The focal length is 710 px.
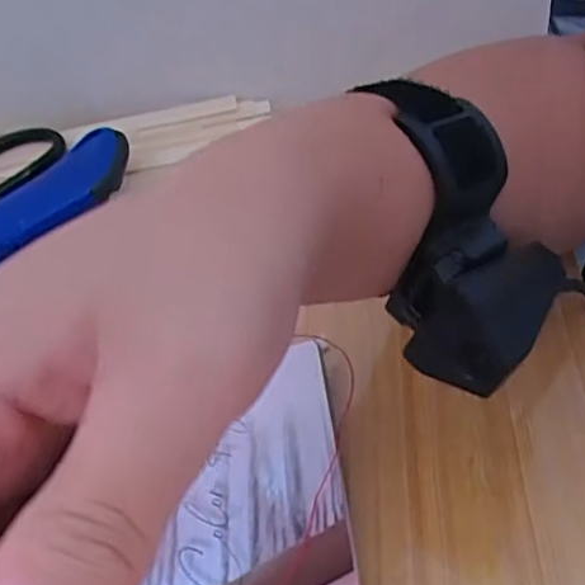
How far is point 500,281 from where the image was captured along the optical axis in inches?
8.62

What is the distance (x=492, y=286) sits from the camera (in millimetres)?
216

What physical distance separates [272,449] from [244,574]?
46 mm

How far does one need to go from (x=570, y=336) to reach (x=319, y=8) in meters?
0.25

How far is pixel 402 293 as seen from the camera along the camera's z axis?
0.23m

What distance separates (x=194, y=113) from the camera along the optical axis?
410mm

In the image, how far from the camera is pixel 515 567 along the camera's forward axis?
0.25 m

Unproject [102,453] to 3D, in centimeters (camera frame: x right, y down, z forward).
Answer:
(-3.1, 2.6, 12.0)

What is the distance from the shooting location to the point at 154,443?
4.77 inches

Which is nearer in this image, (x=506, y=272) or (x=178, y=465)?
(x=178, y=465)

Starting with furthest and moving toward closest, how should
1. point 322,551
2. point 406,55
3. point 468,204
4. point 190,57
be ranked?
1. point 190,57
2. point 406,55
3. point 322,551
4. point 468,204

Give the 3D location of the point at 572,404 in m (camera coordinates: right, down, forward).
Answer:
(0.114, 0.045, 0.287)

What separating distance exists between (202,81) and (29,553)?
0.48 meters

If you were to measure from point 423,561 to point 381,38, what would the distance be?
1.033 ft

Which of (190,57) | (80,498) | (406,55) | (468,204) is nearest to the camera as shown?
(80,498)

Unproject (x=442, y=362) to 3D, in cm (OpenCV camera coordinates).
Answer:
(4.6, 2.1, 21.7)

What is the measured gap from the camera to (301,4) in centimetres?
43.1

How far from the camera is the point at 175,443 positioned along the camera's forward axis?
0.400 feet

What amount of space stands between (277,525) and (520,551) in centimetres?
8.7

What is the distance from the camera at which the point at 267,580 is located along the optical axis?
0.25 metres

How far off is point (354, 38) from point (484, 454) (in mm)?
285

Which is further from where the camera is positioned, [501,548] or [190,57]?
[190,57]

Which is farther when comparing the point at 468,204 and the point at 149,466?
the point at 468,204
